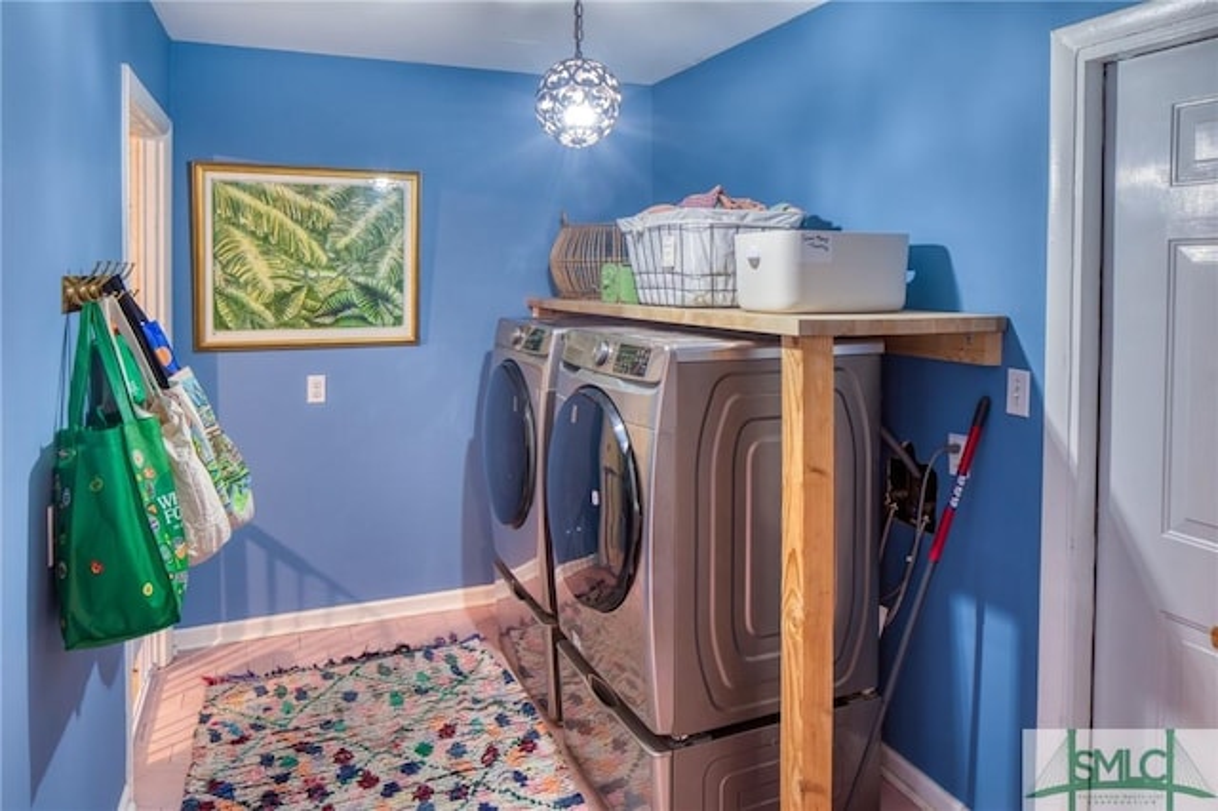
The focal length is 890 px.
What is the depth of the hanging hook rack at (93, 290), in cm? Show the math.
Edge pixels: (61, 296), (134, 268)
Actual size ≈ 16.1 cm
Size in pixels = √((134 − 61)² + (296 − 268)²) = 78 px
Distance from the camera = focal length × actual size ÷ size in pixels = 890 × 16.1 ÷ 78 = 183.7 cm
